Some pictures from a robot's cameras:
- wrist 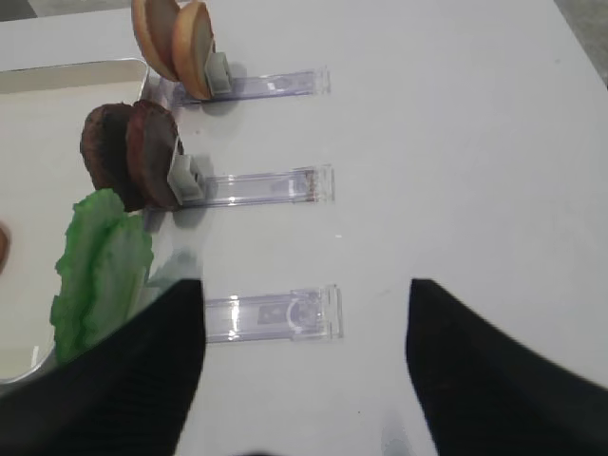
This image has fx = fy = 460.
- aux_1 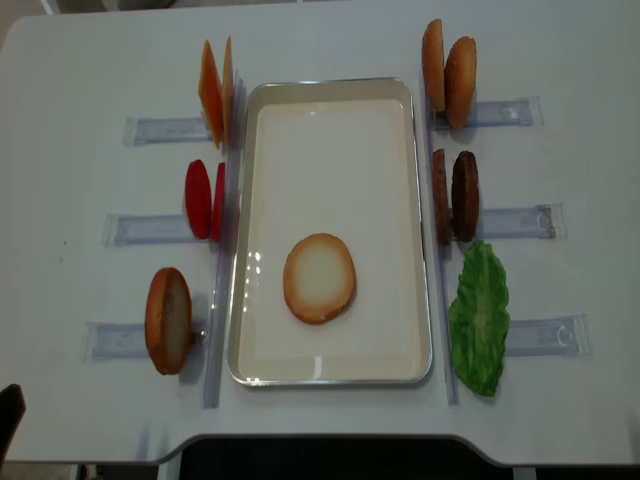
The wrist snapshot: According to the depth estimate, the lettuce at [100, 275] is 27 centimeters from the camera.
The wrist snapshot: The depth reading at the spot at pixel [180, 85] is 53 centimeters.
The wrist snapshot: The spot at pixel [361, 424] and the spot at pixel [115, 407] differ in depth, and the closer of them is the spot at pixel [115, 407].
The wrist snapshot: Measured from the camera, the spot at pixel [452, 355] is 9 centimeters away.
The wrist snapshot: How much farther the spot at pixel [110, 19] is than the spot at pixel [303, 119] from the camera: 16 centimeters.
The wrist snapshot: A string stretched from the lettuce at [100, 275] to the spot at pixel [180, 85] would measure 32 centimeters.
